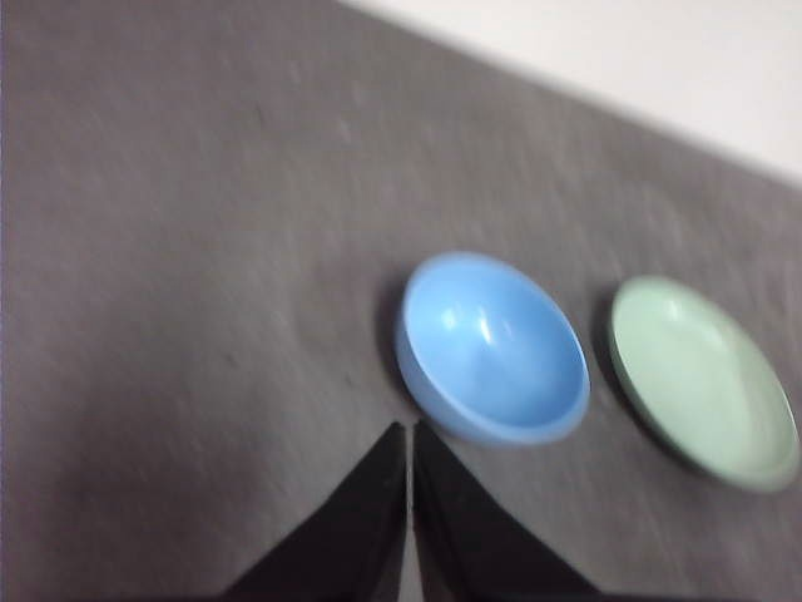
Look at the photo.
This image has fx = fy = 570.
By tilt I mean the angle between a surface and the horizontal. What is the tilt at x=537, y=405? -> 60 degrees.
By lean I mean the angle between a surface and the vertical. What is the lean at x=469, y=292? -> 31 degrees.
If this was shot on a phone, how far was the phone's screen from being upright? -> 46 degrees.
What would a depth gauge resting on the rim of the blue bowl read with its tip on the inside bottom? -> 4.7cm.
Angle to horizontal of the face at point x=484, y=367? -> 7 degrees.
